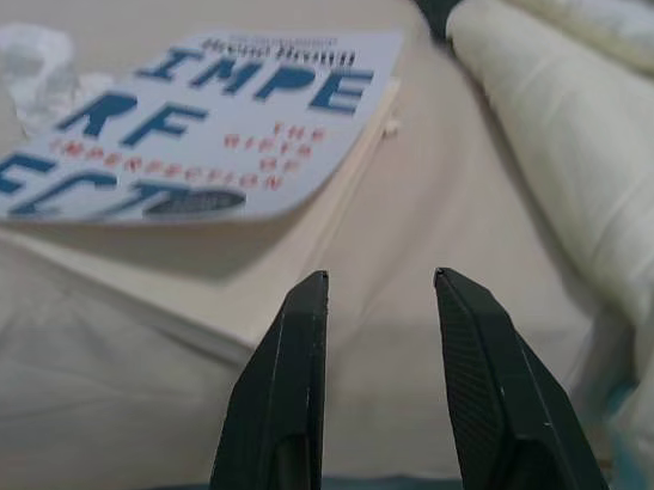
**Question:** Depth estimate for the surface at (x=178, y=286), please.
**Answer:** 17.9 cm.

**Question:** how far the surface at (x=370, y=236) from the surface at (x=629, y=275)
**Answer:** 11.1 cm.

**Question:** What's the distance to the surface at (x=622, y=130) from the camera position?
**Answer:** 24.1 cm.

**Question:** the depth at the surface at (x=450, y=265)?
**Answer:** 22.7 cm.

